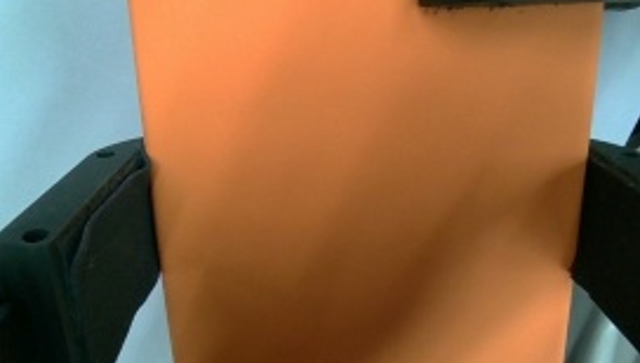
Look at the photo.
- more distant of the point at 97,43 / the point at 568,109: The point at 97,43
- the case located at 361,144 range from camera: 8 cm
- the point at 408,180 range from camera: 8 cm
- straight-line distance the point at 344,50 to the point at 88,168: 4 cm
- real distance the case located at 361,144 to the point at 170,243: 4 cm
